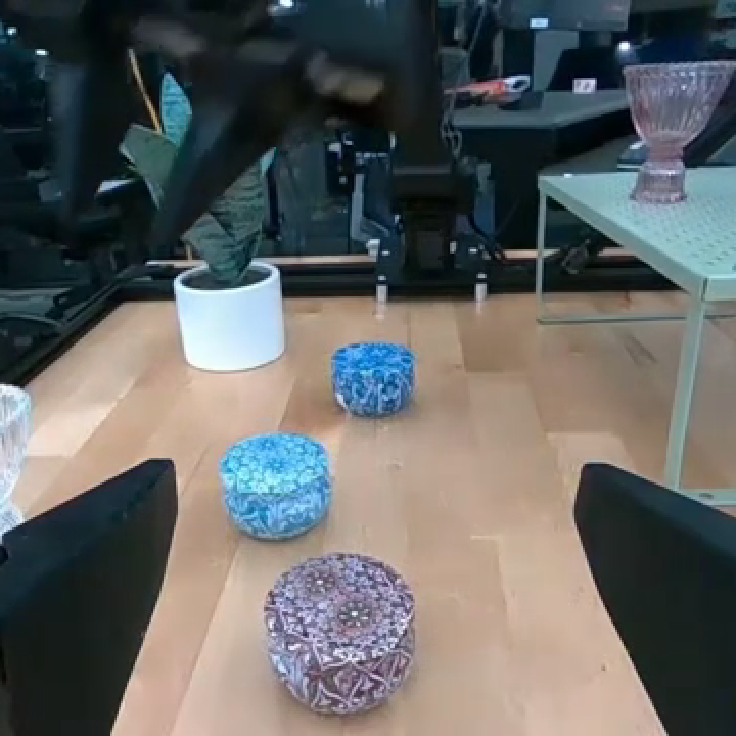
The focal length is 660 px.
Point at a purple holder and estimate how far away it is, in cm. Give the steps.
Pixel: (340, 602)
Edges: (268, 634), (414, 634)
Span in the image = 414 - 268 = 146 px
Real span ≈ 5.9 cm
Distance from the camera = focal length × real span / span in the image = 660 × 5.9 / 146 = 26.7 cm
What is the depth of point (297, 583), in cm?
28.8
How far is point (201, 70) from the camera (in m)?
0.26
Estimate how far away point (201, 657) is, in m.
0.30
